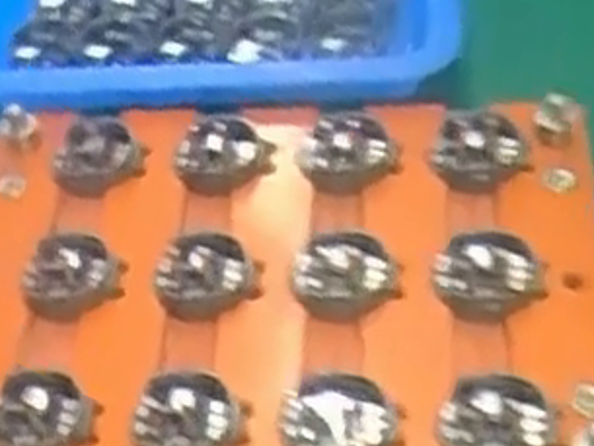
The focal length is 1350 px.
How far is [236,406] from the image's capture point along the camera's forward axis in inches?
14.03

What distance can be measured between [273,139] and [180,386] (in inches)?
4.00

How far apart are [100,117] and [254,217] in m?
0.069

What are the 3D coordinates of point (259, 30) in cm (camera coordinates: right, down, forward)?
(-1.3, -6.8, 47.2)

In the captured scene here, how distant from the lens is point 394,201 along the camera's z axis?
40.9 cm

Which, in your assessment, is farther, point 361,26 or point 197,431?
point 361,26

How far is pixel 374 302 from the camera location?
378mm

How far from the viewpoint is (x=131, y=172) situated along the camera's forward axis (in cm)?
42.5

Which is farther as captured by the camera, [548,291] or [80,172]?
[80,172]

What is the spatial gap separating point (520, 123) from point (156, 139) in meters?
0.115

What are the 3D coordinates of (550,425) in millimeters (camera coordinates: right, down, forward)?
(64, 51, 349)

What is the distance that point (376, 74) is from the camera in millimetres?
435

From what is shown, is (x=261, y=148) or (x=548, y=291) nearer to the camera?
(x=548, y=291)

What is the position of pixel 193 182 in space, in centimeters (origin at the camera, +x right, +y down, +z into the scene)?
(-3.2, -1.3, 42.2)

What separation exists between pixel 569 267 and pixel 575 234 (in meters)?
0.011

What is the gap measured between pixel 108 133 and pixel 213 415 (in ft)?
0.390

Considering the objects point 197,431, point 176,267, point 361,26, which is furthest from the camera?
point 361,26

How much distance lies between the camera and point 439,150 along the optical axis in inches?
16.45

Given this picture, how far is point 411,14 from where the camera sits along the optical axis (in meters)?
0.481

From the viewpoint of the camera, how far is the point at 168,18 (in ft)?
1.588

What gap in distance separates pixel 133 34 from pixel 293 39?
0.057 meters

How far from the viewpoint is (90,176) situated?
1.392 feet

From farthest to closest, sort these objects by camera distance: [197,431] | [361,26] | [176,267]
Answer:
[361,26], [176,267], [197,431]
